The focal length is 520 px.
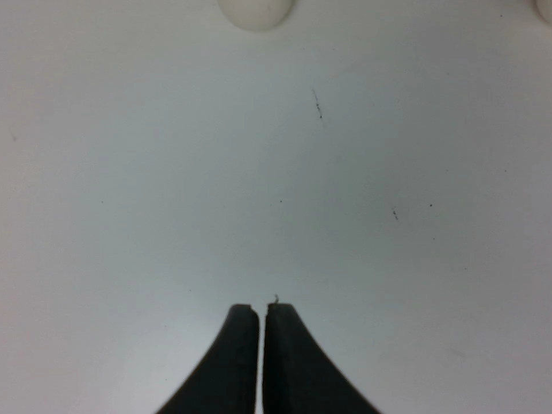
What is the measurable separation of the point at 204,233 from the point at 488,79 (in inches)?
6.79

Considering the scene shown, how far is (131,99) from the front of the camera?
28.5 centimetres

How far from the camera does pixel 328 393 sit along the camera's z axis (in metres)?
0.080

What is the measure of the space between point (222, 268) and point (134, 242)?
0.049 m

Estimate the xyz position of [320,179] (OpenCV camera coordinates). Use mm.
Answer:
(24, -15, 280)

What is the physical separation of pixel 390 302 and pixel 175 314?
11.3cm

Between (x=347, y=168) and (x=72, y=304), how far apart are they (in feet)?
0.538

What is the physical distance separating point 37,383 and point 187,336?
8.3 centimetres

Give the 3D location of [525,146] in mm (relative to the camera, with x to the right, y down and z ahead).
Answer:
(131, -32, 282)

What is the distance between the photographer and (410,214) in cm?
27.8

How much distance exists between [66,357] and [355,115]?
201mm

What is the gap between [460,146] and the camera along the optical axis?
282mm

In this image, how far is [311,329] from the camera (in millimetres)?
272

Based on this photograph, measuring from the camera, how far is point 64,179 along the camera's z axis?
0.920 feet

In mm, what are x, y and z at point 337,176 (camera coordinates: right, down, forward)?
(33, -16, 280)

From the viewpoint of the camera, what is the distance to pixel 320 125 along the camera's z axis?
0.283 m

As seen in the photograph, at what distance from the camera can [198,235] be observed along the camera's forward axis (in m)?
0.277

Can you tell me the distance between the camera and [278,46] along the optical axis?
28.8 cm
